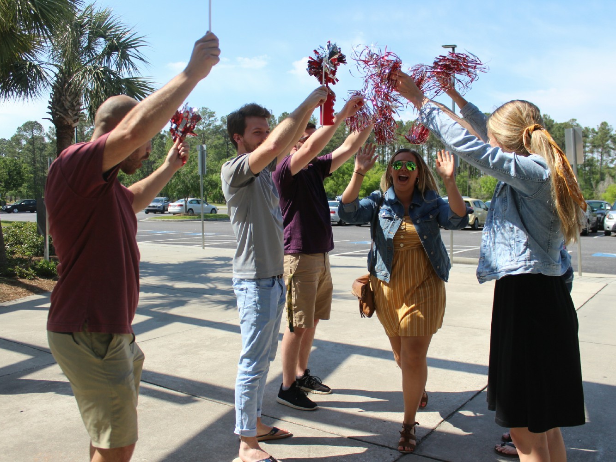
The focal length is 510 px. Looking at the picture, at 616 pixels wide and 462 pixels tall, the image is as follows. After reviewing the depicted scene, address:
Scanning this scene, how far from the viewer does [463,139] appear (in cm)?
226

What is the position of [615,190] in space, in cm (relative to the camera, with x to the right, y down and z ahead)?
(2912, -383, 4760)

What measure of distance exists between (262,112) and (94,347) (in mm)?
1721

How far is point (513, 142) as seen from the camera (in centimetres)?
238

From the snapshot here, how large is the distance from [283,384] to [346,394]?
0.51 metres

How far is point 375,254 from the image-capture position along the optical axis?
3.32m

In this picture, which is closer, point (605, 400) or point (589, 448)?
point (589, 448)

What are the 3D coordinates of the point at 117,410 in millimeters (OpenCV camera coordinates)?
(-709, 667, 1892)

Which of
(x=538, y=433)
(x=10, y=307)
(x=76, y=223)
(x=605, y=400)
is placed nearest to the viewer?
(x=76, y=223)

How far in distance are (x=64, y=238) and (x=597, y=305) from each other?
6.86m

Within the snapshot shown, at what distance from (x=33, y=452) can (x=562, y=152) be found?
10.6 feet

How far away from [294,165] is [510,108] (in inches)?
57.0

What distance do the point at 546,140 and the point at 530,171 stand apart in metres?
0.18

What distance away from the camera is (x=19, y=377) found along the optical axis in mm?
4105

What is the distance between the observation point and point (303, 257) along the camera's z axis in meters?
3.58

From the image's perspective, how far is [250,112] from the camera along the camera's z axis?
9.90 ft

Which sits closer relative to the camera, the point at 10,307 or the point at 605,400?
the point at 605,400

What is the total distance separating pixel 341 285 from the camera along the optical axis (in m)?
8.42

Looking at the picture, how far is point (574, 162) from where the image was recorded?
348 inches

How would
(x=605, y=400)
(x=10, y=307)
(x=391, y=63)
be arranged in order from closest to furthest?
(x=391, y=63) < (x=605, y=400) < (x=10, y=307)

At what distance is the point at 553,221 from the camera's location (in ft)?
7.55

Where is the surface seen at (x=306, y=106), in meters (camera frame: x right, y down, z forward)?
(-0.01, -0.65, 2.65)

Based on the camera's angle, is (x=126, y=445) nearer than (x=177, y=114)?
Yes
